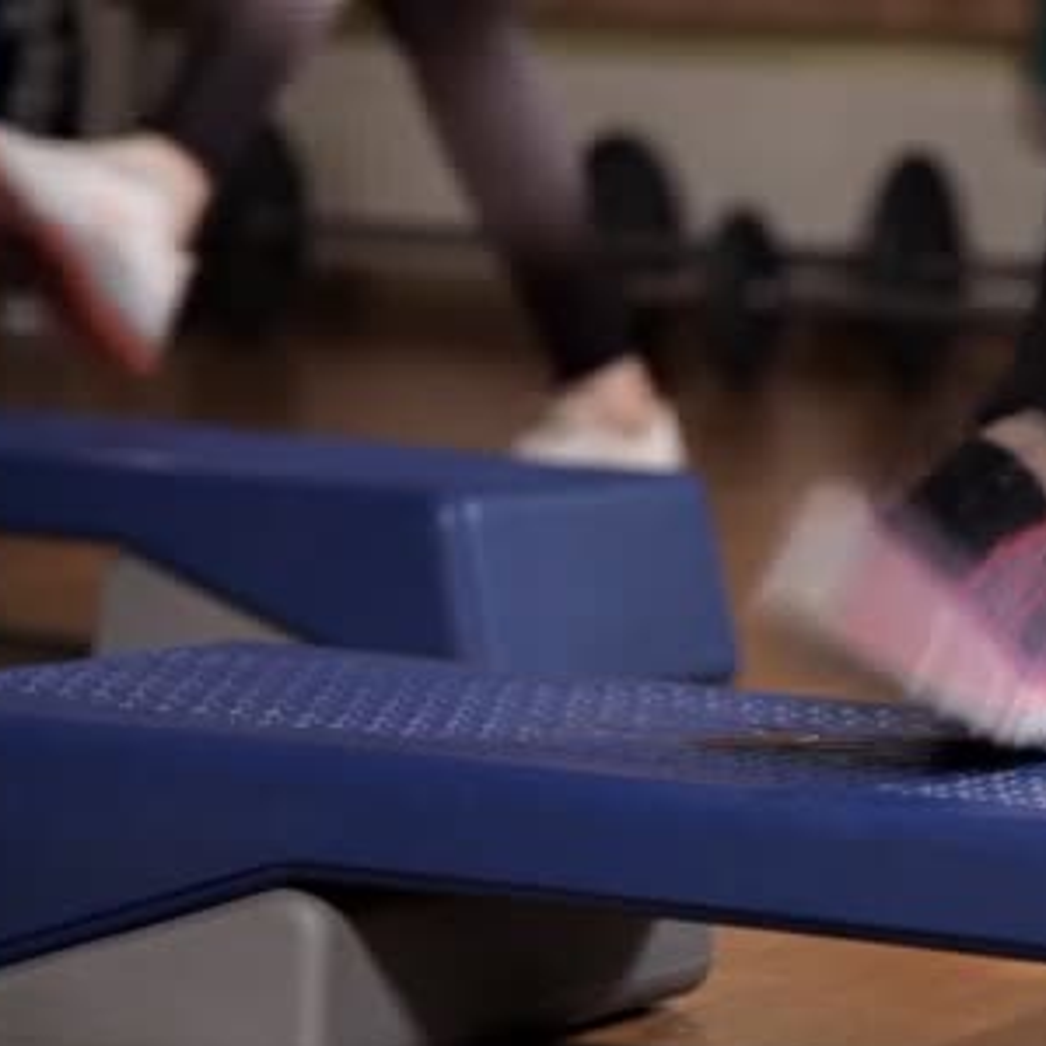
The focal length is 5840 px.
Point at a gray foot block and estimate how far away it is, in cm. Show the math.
Position in the image: (166, 613)
Edges: (99, 599), (288, 638)
Apparent size = sqrt((288 - 99)**2 + (638 - 599)**2) = 193 px
Physical size ~ 16.3 cm
Depth = focal length * physical size / apparent size = 5840 * 16.3 / 193 = 493.2 cm
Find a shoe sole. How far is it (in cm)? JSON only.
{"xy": [925, 641], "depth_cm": 356.6}
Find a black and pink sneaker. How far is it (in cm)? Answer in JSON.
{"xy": [977, 592], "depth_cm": 357.6}
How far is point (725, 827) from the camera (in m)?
3.600
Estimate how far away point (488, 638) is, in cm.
478.6
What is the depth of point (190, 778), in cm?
373.7
